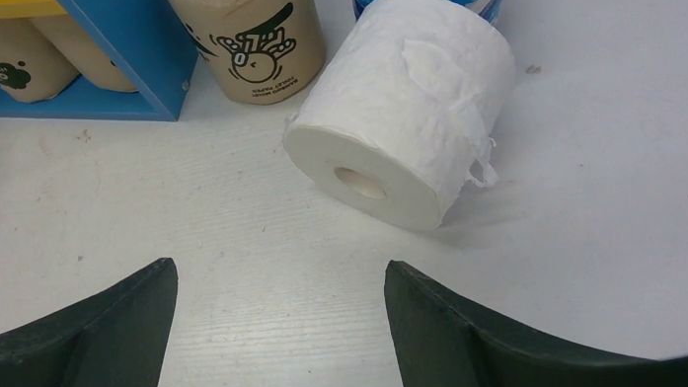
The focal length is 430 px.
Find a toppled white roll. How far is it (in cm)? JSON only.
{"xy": [407, 117], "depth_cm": 21.9}
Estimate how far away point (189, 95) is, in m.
0.402
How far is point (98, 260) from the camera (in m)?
0.361
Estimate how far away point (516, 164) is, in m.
0.301
